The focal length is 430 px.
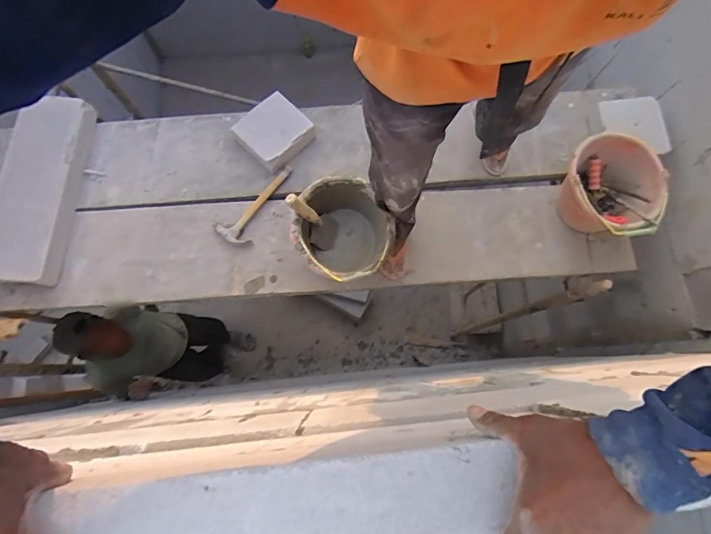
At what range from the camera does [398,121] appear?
677mm

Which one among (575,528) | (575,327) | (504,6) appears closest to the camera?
(504,6)

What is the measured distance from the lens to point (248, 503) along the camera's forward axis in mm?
342

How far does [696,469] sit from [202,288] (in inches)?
52.98

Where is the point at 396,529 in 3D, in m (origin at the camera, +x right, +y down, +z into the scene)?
(0.032, 0.209, 0.339)

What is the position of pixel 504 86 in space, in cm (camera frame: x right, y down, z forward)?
(17.4, -21.1, 49.7)

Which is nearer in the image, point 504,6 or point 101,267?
point 504,6

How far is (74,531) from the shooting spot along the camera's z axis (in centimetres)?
33.6

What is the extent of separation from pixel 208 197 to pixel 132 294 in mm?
401

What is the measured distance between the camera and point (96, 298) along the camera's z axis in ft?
4.559

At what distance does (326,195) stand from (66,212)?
2.927 feet

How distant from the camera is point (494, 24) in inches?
11.23

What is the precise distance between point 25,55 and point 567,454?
0.418 m

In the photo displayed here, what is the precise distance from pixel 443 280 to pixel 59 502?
1197mm

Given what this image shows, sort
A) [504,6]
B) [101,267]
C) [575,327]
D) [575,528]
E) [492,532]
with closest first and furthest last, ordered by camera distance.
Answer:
[504,6] → [575,528] → [492,532] → [101,267] → [575,327]

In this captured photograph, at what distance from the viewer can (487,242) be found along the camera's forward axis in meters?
1.421

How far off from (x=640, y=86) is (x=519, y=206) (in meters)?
0.718

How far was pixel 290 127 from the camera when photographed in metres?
1.410

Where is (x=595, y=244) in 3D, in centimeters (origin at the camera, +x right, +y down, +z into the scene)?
(79.7, -7.5, 141.7)

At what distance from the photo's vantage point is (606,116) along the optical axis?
1.453 m

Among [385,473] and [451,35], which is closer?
[451,35]

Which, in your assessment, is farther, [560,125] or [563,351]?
[563,351]

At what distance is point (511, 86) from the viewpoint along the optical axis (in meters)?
0.496
